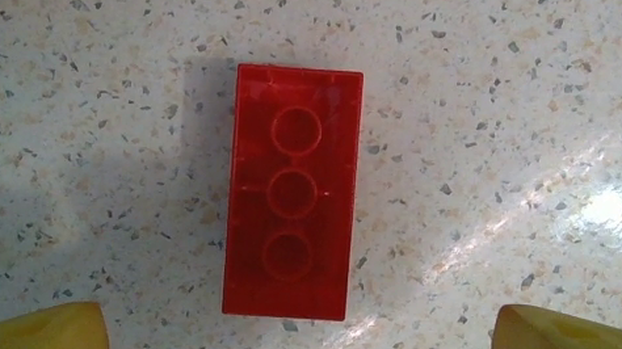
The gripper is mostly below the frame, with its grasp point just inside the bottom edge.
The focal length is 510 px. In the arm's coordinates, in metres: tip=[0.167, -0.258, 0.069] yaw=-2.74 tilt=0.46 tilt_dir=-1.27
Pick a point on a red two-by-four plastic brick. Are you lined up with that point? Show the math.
Red two-by-four plastic brick: pixel (297, 116)
Going straight down, the gripper lands at: (290, 277)
Offset right in the picture ≈ 0.001 m
Offset up in the picture ≈ 0.042 m
Picture right, in the arm's axes = (cos(yaw), sin(yaw)) = (cos(-2.74), sin(-2.74)) = (-0.920, -0.391)
Picture up, in the arm's axes = (-sin(yaw), cos(yaw)) = (0.391, -0.920)
Move = offset right × picture right + offset up × picture up = 0.001 × (-0.920, -0.391) + 0.042 × (0.391, -0.920) = (0.016, -0.039) m
Goal = tip + move = (0.167, -0.258) + (0.016, -0.039) = (0.183, -0.297) m
Length of the move = √(0.016² + (-0.039)²) = 0.042 m
Lined up (within 0.02 m)? 0.042 ≥ 0.02, so no
